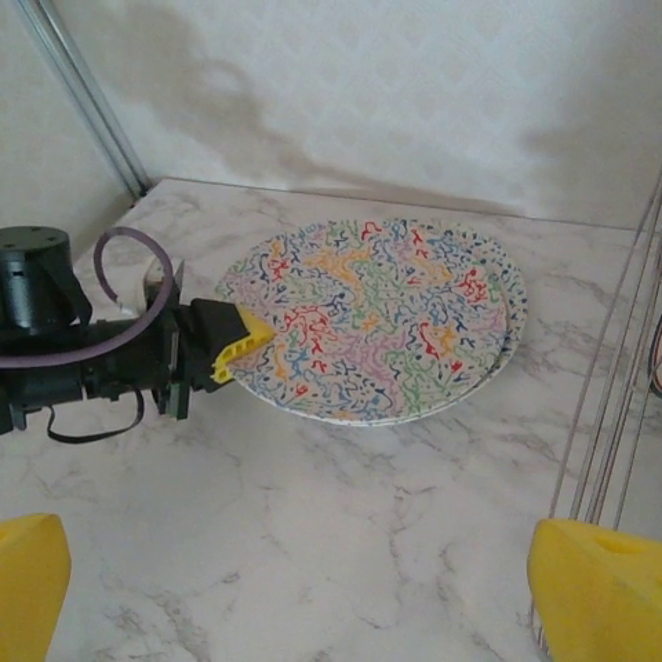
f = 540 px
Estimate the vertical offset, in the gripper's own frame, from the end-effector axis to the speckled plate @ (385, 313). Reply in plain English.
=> The up/down offset of the speckled plate @ (385, 313) from the tool axis, in the tool frame, is 11.4 cm down.
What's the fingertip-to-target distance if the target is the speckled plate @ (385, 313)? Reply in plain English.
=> The speckled plate @ (385, 313) is located 40.8 cm from the end effector's fingertips.
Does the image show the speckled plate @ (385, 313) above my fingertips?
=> Yes.
